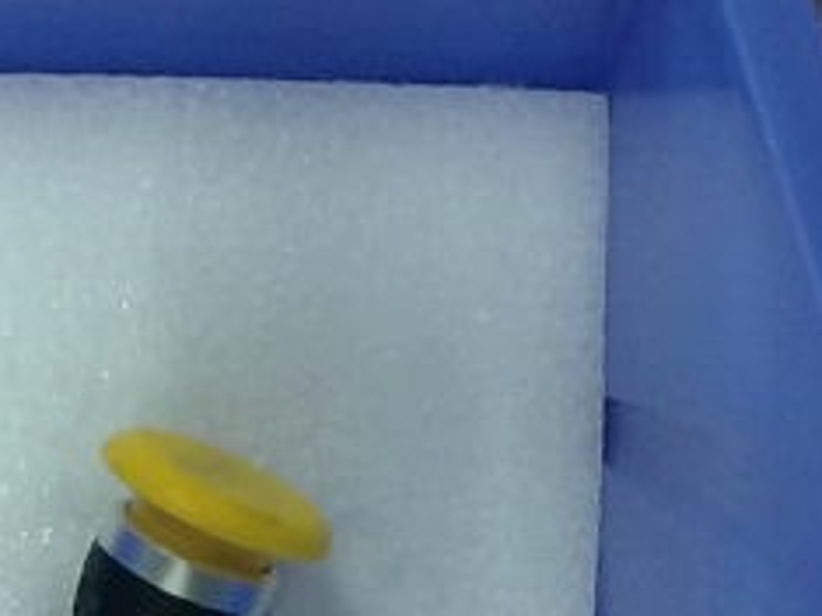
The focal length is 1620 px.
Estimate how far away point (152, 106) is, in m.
0.269
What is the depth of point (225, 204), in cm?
27.0
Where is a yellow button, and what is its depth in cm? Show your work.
Pixel: (201, 488)
Edge pixels: (107, 458), (322, 552)
Apparent size = √((322 − 107)² + (552 − 458)²) = 235 px
Real size ≈ 3.5 cm
Depth = focal length × real size / apparent size = 1620 × 3.5 / 235 = 24.1 cm
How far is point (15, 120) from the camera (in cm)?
26.9
